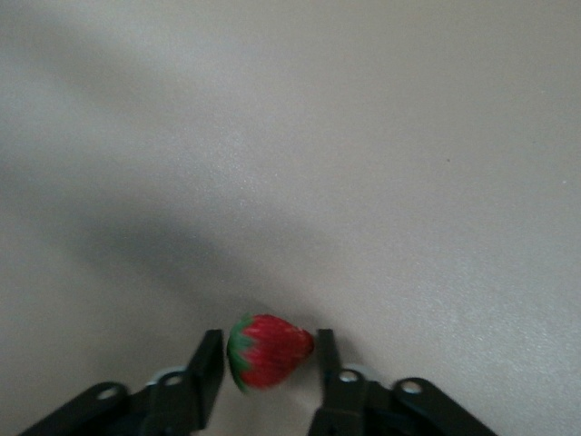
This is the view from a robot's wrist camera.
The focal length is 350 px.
Need depth of the strawberry from the camera. Answer in centimetres. Return JSON.
Answer:
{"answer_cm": 13.7}
Is the breadth of the strawberry smaller than 2 centimetres? Return JSON.
Answer:
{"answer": false}
